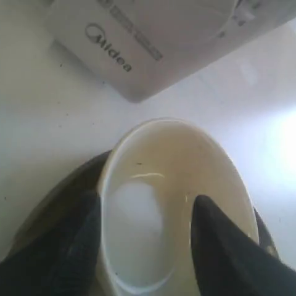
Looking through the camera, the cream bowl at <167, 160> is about 0.22 metres away.
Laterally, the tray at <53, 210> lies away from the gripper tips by 0.05 metres to the left.
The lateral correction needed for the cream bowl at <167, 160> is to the right.
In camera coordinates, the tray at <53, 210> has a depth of 0.17 metres.
